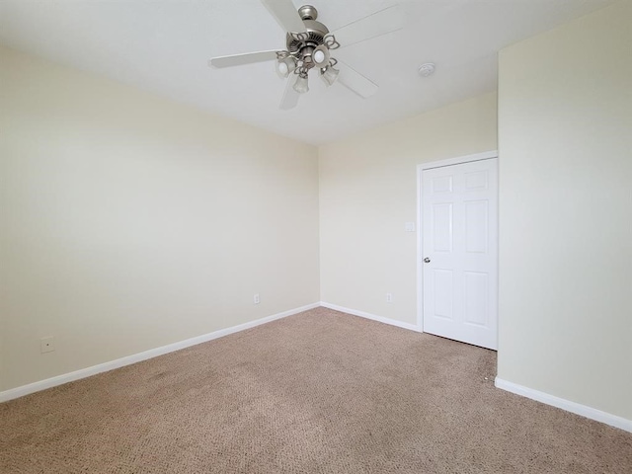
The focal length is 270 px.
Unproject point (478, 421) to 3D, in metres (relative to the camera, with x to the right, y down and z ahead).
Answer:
(1.02, 1.16, 1.68)

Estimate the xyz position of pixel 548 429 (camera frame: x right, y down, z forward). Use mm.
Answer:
(1401, 1157, 1601)

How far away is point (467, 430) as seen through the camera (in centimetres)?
160

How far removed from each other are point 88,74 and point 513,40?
3.31 meters

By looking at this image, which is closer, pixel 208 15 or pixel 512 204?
pixel 208 15

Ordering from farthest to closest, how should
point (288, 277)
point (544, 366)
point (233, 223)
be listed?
point (288, 277)
point (233, 223)
point (544, 366)

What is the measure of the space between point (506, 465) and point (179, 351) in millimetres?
2733

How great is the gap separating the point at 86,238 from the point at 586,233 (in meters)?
3.67

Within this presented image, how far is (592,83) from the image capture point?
1.65 m

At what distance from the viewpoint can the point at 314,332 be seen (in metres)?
3.18

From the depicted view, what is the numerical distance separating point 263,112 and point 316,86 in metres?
0.80

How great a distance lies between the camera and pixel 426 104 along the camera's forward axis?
2.83 m

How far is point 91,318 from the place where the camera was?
2.26m

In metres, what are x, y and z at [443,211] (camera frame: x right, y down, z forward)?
(1.43, -0.28, 2.97)

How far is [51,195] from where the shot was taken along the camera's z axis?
6.82ft

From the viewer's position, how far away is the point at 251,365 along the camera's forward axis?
2.41 metres

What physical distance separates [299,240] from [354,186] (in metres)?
1.12

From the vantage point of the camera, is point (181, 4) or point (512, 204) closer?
point (181, 4)

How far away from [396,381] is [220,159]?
113 inches

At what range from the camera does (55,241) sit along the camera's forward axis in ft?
6.87

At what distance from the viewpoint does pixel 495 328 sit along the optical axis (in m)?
2.64

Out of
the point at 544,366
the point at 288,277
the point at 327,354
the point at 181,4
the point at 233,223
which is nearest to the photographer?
the point at 181,4
